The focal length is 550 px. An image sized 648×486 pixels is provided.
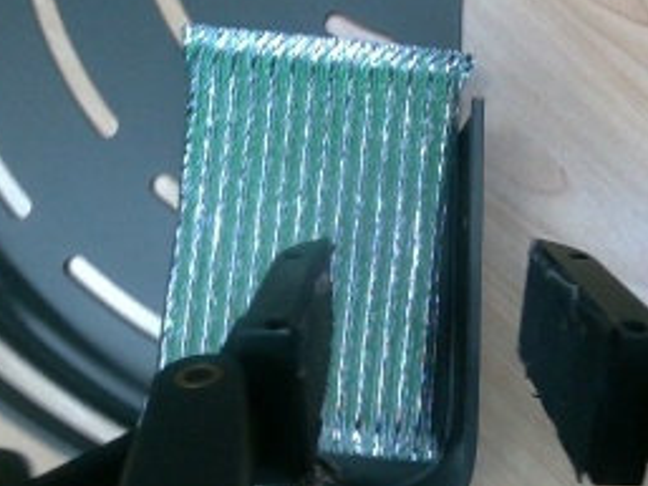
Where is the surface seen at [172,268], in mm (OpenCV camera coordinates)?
(-47, 8, 178)

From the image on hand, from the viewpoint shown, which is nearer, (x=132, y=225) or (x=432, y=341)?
(x=432, y=341)

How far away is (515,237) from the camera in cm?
18.1

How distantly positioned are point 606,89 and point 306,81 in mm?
102

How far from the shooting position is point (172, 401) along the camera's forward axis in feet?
0.22

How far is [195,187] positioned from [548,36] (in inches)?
5.06

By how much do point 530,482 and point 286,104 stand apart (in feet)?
0.48

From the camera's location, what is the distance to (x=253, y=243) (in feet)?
0.57

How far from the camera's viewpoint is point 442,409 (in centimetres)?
16.3

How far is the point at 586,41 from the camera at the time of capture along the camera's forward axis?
0.18 m

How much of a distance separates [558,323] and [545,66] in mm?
127

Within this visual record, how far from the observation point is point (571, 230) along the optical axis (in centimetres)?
17.9

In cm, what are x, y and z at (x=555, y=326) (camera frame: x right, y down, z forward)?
(3.9, 1.4, 8.7)

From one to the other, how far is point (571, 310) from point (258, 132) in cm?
11.8

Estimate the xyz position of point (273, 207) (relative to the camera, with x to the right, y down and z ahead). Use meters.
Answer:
(-0.015, -0.011, 0.173)

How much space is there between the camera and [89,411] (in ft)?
0.60

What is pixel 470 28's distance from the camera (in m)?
0.19

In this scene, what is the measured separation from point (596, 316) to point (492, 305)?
0.355ft

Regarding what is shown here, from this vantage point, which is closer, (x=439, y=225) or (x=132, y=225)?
(x=439, y=225)

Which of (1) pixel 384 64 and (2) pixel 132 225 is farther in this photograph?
(2) pixel 132 225

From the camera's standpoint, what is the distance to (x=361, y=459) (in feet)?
0.54
